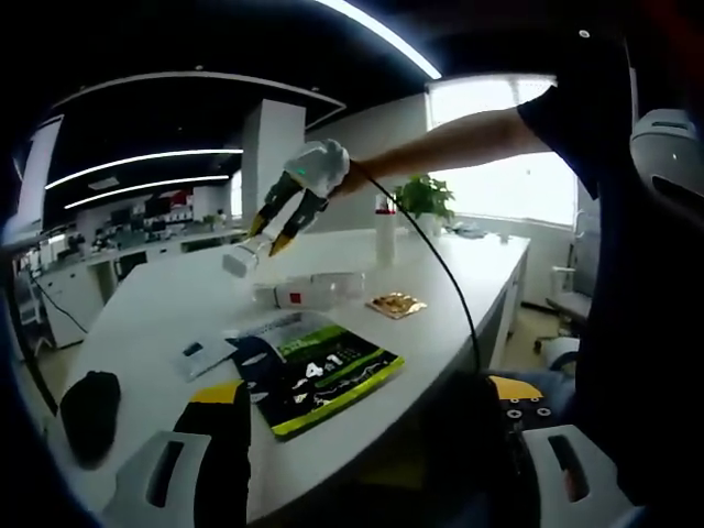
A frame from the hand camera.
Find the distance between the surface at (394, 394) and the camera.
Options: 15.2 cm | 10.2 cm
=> 15.2 cm
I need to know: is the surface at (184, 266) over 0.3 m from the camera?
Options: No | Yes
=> Yes
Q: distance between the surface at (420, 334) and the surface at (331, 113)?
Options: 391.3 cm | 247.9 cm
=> 391.3 cm
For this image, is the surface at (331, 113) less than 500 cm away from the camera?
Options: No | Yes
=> Yes
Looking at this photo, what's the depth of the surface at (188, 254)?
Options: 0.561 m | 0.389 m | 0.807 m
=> 0.807 m
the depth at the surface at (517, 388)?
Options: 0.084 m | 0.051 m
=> 0.084 m
